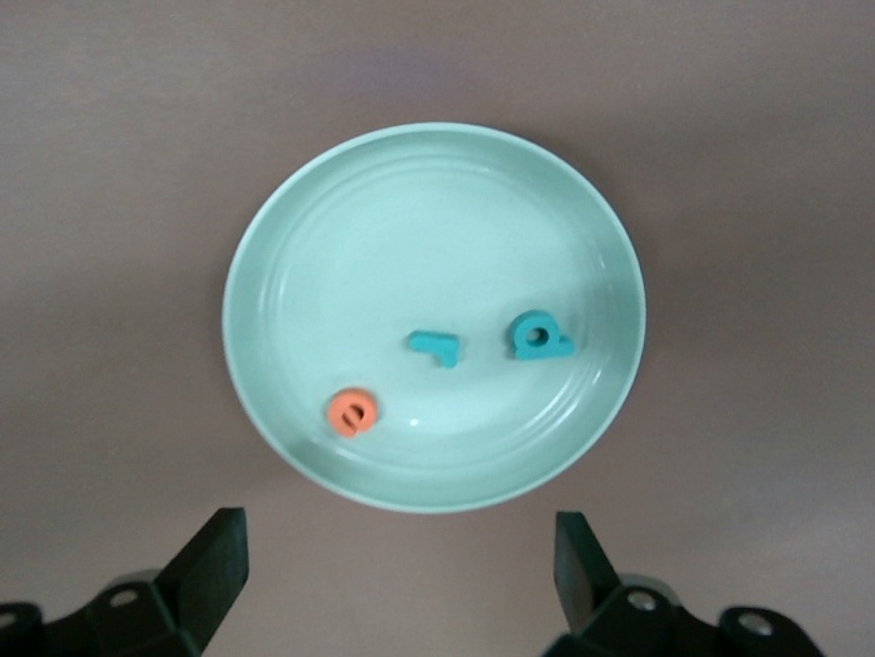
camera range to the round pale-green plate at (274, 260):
0.245 metres
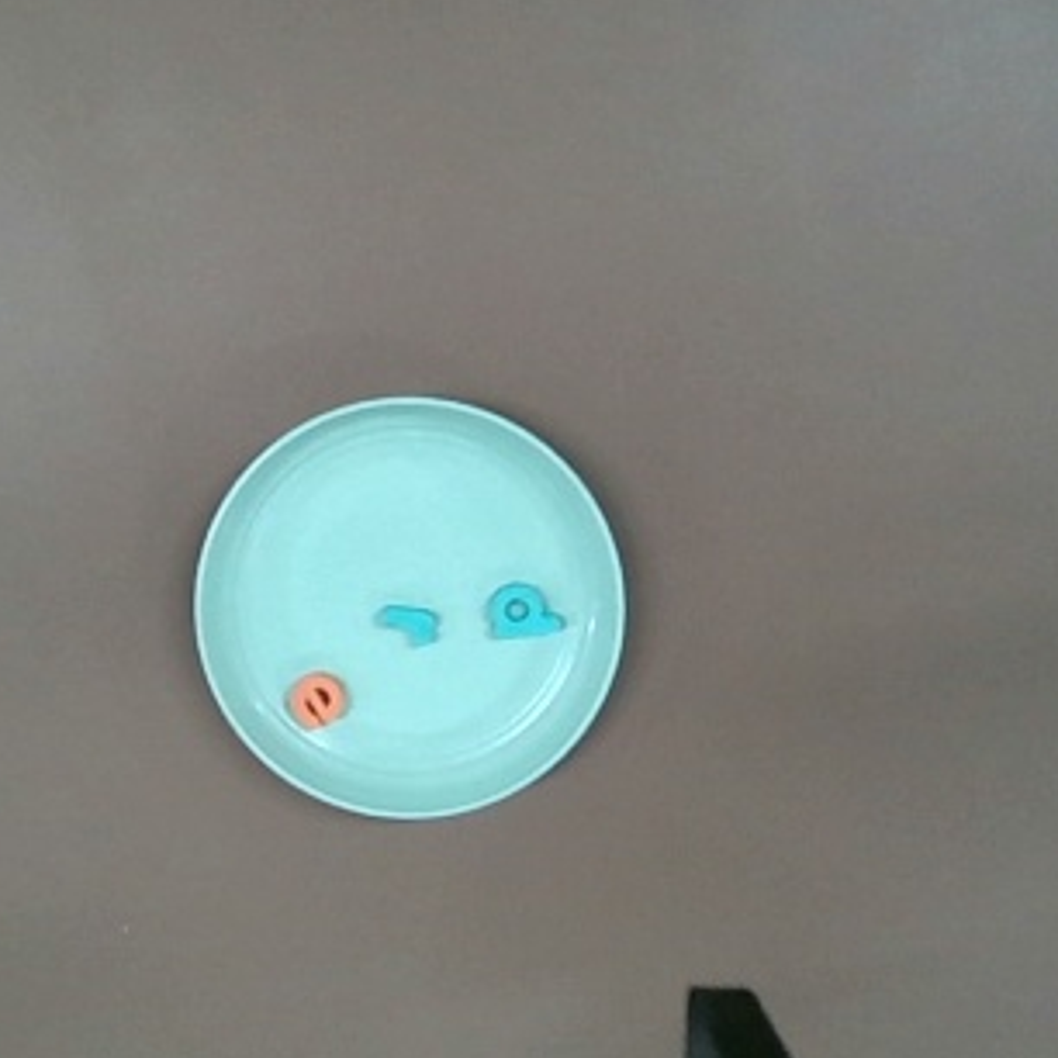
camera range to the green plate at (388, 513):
0.633 metres
